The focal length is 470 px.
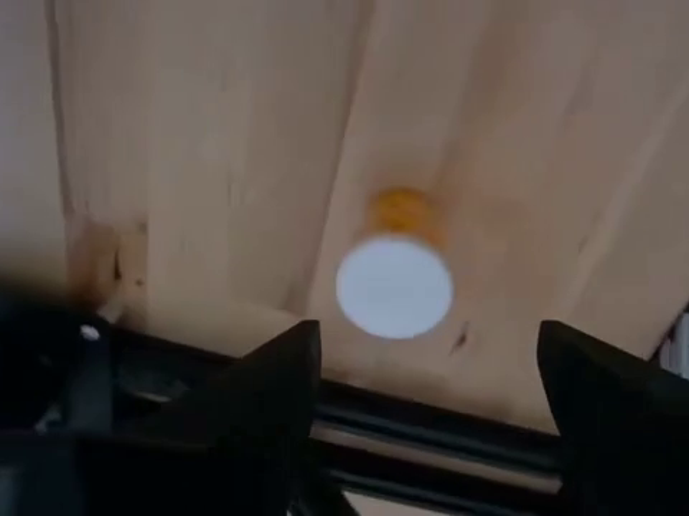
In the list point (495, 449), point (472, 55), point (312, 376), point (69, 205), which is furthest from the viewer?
point (495, 449)

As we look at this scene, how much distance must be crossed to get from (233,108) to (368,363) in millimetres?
166

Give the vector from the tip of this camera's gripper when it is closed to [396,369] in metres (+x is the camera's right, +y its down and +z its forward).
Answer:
(0.012, 0.050, 0.183)

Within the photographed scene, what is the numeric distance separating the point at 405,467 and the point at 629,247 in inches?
8.04

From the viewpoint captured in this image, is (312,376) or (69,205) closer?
(312,376)

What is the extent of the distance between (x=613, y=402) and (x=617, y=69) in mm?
186

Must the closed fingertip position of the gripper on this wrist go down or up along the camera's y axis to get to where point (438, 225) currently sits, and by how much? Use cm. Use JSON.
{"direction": "up", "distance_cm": 3.7}

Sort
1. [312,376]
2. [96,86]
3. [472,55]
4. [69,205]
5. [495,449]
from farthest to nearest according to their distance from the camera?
[495,449]
[69,205]
[96,86]
[472,55]
[312,376]

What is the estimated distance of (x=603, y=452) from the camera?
0.246ft

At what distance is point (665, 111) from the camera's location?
8.02 inches

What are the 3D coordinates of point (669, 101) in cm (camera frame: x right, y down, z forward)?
(15.2, -7.4, 20.2)

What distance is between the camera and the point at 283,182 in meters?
0.243

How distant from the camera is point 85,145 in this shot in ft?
0.808

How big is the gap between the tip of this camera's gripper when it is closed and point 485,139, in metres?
0.145

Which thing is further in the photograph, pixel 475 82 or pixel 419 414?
pixel 419 414

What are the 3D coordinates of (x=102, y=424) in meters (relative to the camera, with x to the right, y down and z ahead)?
(-0.147, 0.103, 0.299)

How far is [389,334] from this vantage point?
0.199 metres

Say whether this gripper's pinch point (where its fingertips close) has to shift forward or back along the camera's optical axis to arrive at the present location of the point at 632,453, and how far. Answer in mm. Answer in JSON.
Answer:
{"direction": "back", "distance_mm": 40}

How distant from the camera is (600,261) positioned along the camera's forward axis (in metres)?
0.242

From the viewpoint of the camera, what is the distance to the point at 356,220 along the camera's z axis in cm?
24.7

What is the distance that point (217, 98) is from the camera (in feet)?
0.746

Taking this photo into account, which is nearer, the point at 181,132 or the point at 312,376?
the point at 312,376

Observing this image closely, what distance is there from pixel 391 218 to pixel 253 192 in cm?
7.7

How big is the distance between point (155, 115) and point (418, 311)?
0.518 feet

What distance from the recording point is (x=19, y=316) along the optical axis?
0.276 m

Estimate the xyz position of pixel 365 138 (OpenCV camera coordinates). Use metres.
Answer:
(0.011, -0.058, 0.228)

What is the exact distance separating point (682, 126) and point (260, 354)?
22.9 centimetres
